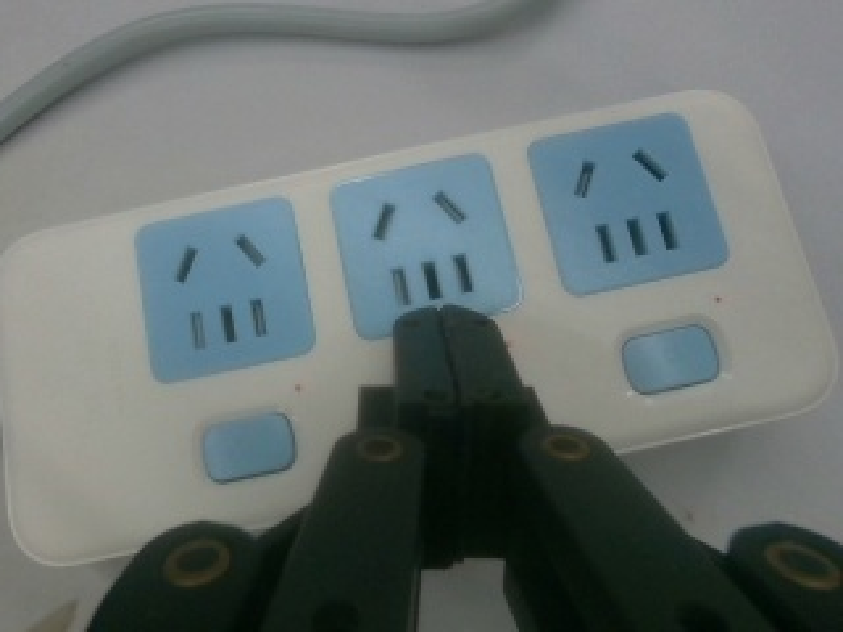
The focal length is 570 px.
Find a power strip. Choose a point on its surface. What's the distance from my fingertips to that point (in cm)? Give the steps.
Where the fingertips would meet: pixel (433, 359), depth ≈ 11.2 cm
Power strip: pixel (198, 312), depth ≈ 11.6 cm
Ahead = object depth - fingertip depth = 11.6 - 11.2 = 0.4 cm
Right of the fingertips ≈ -4.7 cm
Down from the fingertips ≈ -0.9 cm
Total distance = √(ahead² + right² + down²) = √(0.4² + (-4.7)² + (-0.9)²) = 4.8 cm
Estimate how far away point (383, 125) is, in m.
0.154
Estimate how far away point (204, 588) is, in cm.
5.3
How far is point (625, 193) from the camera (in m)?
0.116
